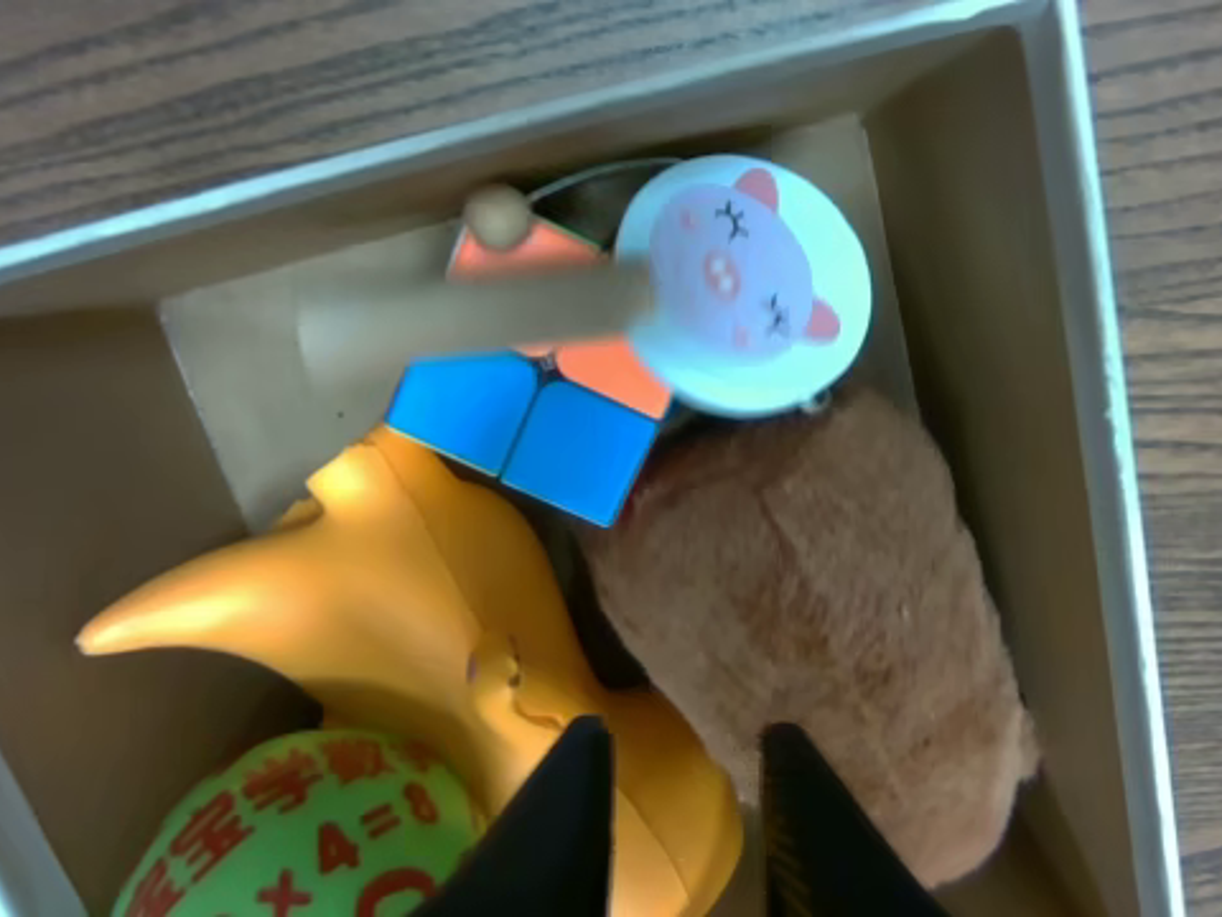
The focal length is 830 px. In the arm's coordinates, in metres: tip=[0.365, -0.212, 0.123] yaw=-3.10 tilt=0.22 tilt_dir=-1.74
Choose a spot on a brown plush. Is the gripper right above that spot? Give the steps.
Brown plush: pixel (787, 582)
Where the gripper would land: (672, 565)
Error right in the picture ≈ 0.020 m
Error up in the picture ≈ 0.000 m
Picture right, in the arm's axes = (cos(yaw), sin(yaw)) = (cos(-3.10), sin(-3.10)) = (-0.999, -0.042)
Picture up, in the arm's axes = (-sin(yaw), cos(yaw)) = (0.042, -0.999)
Move = error right × picture right + error up × picture up = 0.020 × (-0.999, -0.042) + 0.000 × (0.042, -0.999) = (-0.020, -0.001) m
New position = tip + move = (0.365, -0.212) + (-0.020, -0.001) = (0.345, -0.213) m
Length of the move = √((-0.020)² + (-0.001)²) = 0.02002 m
Lined up (within 0.02 m)? 0.02002 ≥ 0.02, so no
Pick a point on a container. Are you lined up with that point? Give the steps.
Container: pixel (98, 436)
Where the gripper would land: (672, 565)
Error right in the picture ≈ -0.120 m
Error up in the picture ≈ 0.019 m
Picture right, in the arm's axes = (cos(yaw), sin(yaw)) = (cos(-3.10), sin(-3.10)) = (-0.999, -0.042)
Picture up, in the arm's axes = (-sin(yaw), cos(yaw)) = (0.042, -0.999)
Move = error right × picture right + error up × picture up = -0.120 × (-0.999, -0.042) + 0.019 × (0.042, -0.999) = (0.121, -0.014) m
New position = tip + move = (0.365, -0.212) + (0.121, -0.014) = (0.486, -0.226) m
Length of the move = √(0.121² + (-0.014)²) = 0.122 m
Lined up (within 0.02 m)? 0.122 ≥ 0.02, so no
